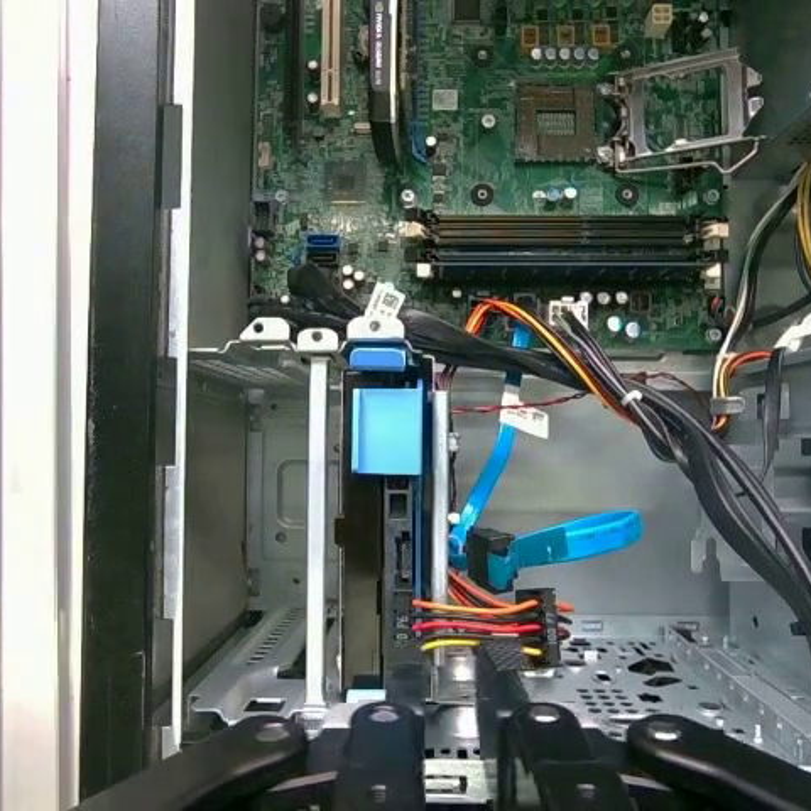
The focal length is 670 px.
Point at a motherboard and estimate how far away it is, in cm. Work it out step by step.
Pixel: (436, 136)
Edge pixels: (255, 168), (721, 177)
Apparent size = sqrt((721 - 255)^2 + (177 - 168)^2) = 466 px
Real size: about 24.1 cm
Depth = focal length * real size / apparent size = 670 * 24.1 / 466 = 34.7 cm
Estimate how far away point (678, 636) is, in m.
0.320
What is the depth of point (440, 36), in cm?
35.3
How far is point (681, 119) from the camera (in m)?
0.344
